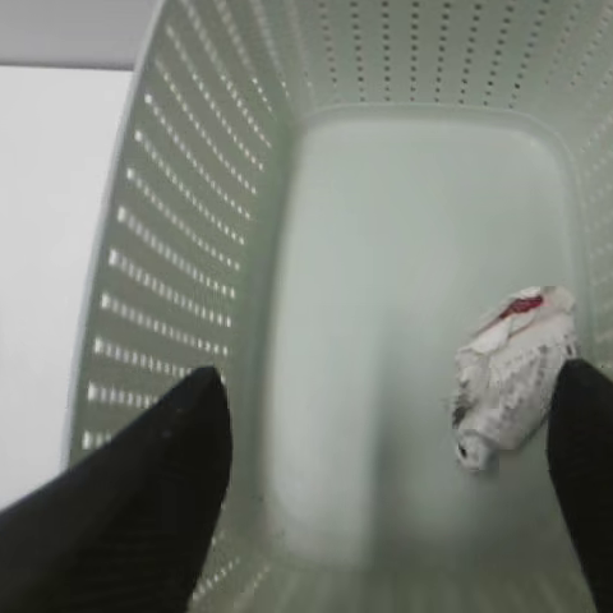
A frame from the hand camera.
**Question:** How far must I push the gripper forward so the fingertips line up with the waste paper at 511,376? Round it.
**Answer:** 8 centimeters

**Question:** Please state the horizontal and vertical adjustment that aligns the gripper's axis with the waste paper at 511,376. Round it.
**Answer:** 4 centimeters to the right; 5 centimeters down

